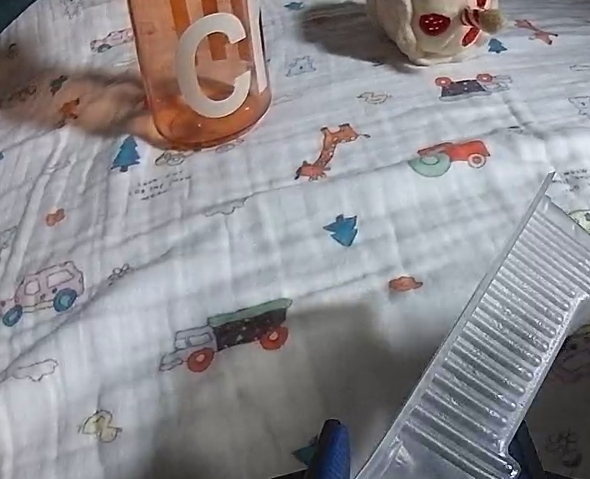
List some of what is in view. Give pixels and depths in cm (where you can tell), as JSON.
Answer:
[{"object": "cloth", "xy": [87, 232], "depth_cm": 25.7}, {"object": "clear tray", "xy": [496, 358]}]

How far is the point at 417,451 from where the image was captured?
9.6cm

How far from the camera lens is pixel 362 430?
0.552ft

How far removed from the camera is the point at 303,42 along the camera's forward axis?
375mm

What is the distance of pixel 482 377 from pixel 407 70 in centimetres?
27.3

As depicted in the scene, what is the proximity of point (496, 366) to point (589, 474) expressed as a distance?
0.280 feet

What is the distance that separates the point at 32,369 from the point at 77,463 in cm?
5.3

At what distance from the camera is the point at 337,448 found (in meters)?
0.105

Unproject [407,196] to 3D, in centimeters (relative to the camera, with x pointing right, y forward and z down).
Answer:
(5.3, 24.4, -2.1)

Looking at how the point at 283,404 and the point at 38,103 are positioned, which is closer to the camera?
the point at 283,404

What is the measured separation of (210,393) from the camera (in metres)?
0.186

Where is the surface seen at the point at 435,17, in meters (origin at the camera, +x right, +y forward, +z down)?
(0.081, 0.299, -0.144)

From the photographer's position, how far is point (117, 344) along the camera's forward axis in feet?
0.677

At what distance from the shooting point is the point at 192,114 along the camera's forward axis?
10.79 inches

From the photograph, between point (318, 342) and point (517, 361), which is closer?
point (517, 361)

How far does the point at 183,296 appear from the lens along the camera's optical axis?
21.9 cm

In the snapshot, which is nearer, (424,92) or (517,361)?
(517,361)

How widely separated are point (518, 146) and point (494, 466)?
0.208m
